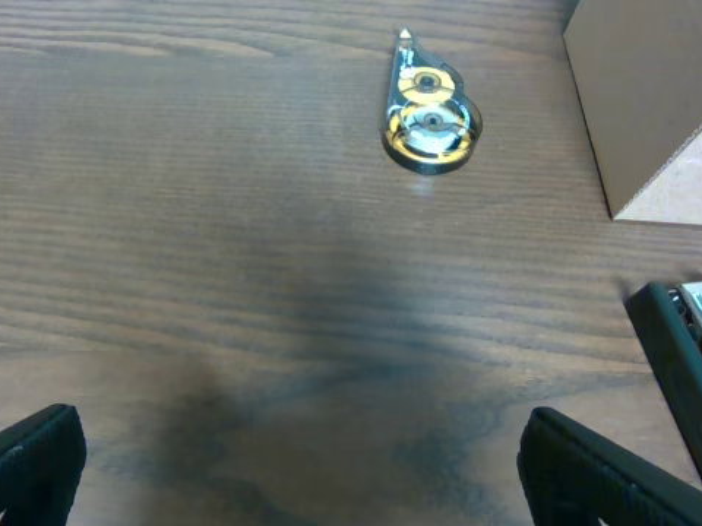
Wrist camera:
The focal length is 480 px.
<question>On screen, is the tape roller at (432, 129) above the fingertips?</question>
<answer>yes</answer>
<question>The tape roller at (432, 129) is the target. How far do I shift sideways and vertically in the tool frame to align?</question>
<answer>right: 0.064 m, then up: 0.030 m</answer>
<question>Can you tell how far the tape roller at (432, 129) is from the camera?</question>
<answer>roughly 0.227 m</answer>
